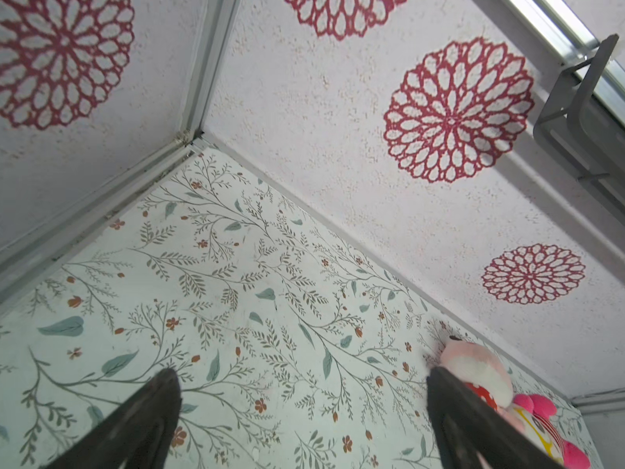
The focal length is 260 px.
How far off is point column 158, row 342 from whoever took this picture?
Around 286 mm.
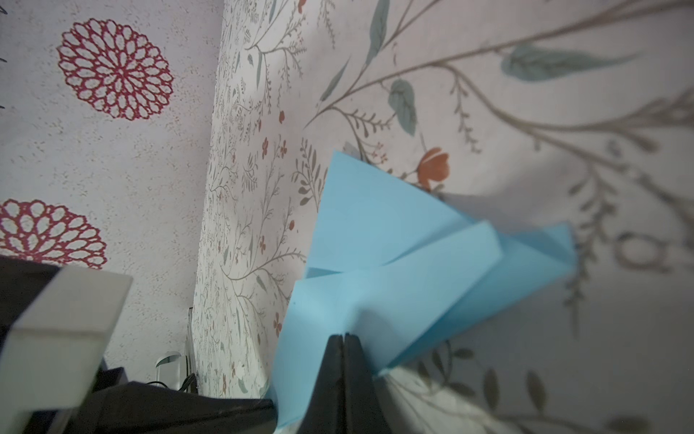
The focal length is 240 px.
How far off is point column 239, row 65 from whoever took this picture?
Around 328 mm.
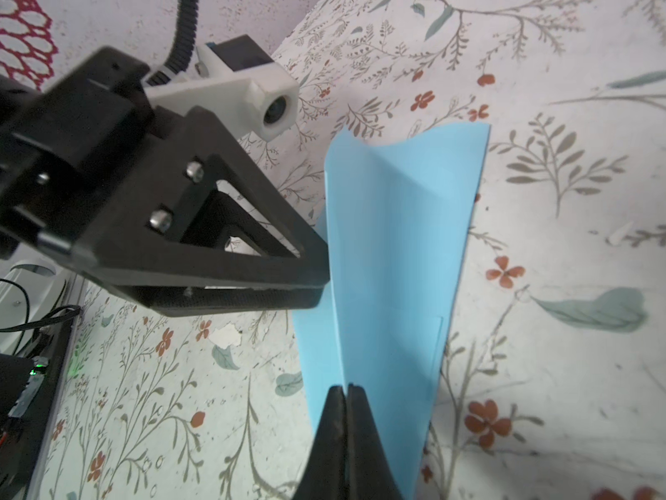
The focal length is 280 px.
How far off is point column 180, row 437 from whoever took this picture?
Around 162 mm.
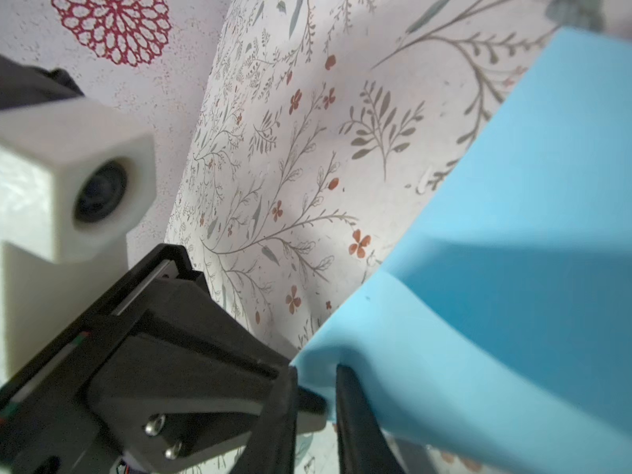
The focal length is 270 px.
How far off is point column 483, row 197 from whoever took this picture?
Around 74 mm.
